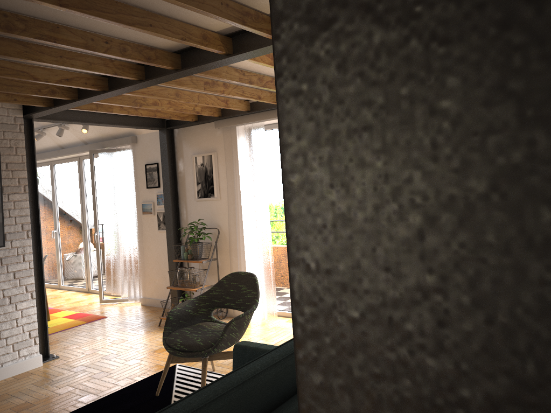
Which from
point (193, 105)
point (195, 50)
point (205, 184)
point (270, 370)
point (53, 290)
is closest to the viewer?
point (270, 370)

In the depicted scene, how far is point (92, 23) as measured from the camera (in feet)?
8.62

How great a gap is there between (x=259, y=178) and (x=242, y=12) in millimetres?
2953

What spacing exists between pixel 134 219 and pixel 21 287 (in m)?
2.38

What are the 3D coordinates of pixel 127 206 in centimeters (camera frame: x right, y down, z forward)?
(-210, 0, 677)

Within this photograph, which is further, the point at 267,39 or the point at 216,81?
the point at 216,81

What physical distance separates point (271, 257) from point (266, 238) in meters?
0.22

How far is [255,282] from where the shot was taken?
3834mm

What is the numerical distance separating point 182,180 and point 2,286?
2.45 metres

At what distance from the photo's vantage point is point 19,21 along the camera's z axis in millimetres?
2396

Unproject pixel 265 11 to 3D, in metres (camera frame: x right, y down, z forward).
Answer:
(-0.06, -1.09, 2.62)

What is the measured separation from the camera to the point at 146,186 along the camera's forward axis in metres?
6.55

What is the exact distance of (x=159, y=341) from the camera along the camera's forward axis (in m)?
5.02

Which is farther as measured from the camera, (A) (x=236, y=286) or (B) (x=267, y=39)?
(A) (x=236, y=286)

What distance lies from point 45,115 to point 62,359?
2351 millimetres

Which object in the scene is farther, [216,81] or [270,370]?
[216,81]

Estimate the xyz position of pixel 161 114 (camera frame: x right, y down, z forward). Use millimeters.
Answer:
(-1269, -1027, 5284)

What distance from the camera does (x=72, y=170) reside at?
26.3 ft

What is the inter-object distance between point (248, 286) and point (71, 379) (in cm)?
176

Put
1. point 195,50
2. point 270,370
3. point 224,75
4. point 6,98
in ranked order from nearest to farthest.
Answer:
point 270,370, point 195,50, point 224,75, point 6,98

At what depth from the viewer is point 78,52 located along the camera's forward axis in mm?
3121

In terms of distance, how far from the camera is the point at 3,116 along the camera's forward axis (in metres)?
4.31

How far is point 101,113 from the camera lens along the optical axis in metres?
5.31
